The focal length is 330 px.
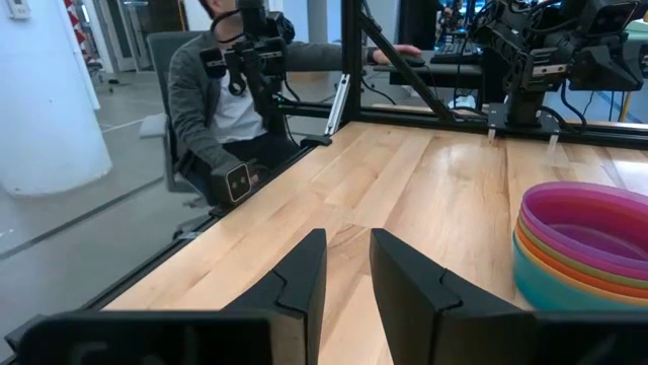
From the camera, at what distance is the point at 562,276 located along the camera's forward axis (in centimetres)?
24.4

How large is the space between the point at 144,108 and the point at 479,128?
156.90 inches

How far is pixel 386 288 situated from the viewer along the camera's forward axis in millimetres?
91

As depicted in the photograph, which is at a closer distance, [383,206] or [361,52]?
[383,206]

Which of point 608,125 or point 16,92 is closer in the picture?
point 608,125

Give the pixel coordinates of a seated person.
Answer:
(228,96)

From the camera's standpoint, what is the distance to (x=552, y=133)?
61.2 centimetres

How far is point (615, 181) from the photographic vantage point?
0.479 m

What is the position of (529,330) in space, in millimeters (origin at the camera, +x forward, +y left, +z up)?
(39, -25, -17)

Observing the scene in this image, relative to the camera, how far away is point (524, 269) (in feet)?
0.917

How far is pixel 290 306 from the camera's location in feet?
0.194

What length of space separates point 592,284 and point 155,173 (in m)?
2.474

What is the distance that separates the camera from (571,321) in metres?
0.036

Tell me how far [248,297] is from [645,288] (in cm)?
27.8

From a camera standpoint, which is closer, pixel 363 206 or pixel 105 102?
pixel 363 206

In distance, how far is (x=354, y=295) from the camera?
0.958ft

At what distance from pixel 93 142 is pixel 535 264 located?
2642mm

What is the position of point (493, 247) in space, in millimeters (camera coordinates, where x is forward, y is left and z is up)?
(348, -183, -68)
